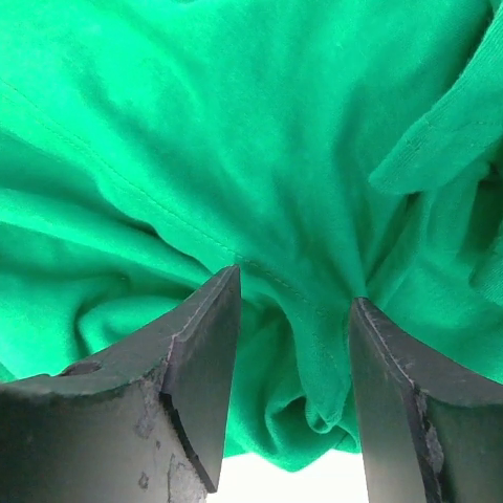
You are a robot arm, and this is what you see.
Q: tool tip to the green cloth at pixel [166, 126], distance please
(in cm) Round it. Return JSON.
A: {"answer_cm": 8}
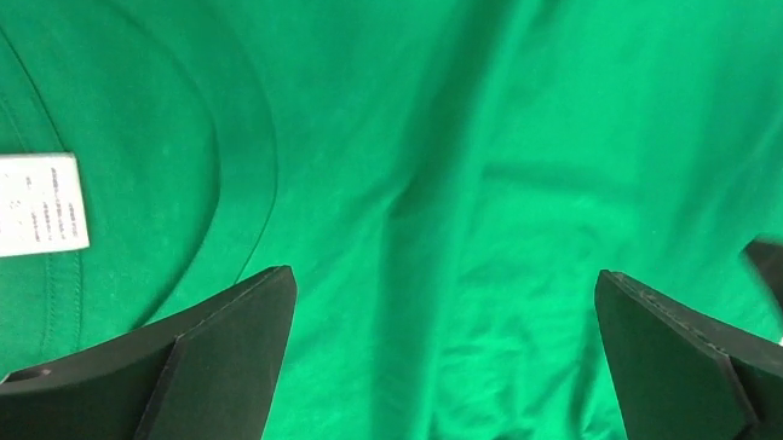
Q: tool tip to the small white label at pixel [24, 203], distance please
(in cm) Round it. Return JSON.
A: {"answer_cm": 14}
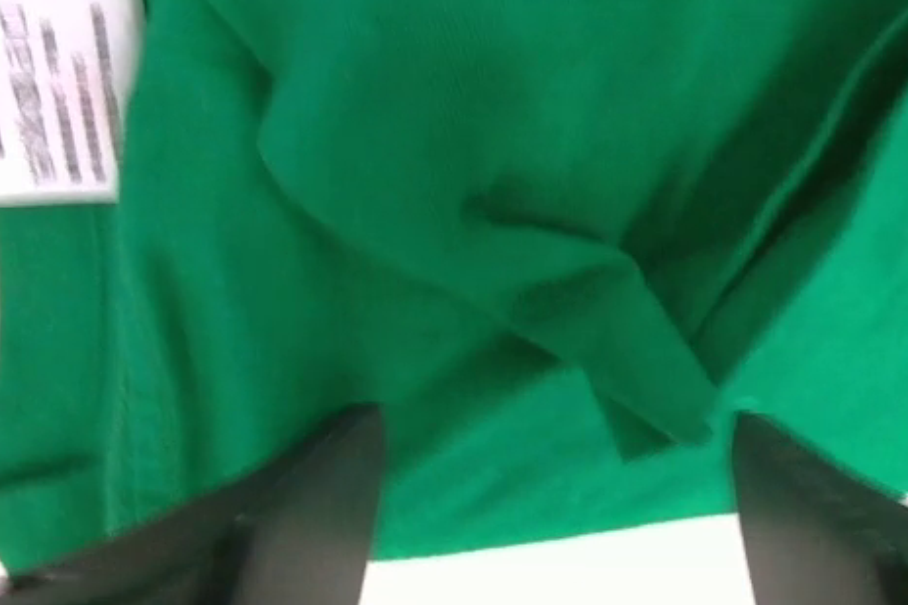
Q: tool tip to the neck label at pixel [36, 87], distance please
(in cm) Round it. Return JSON.
A: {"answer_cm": 10}
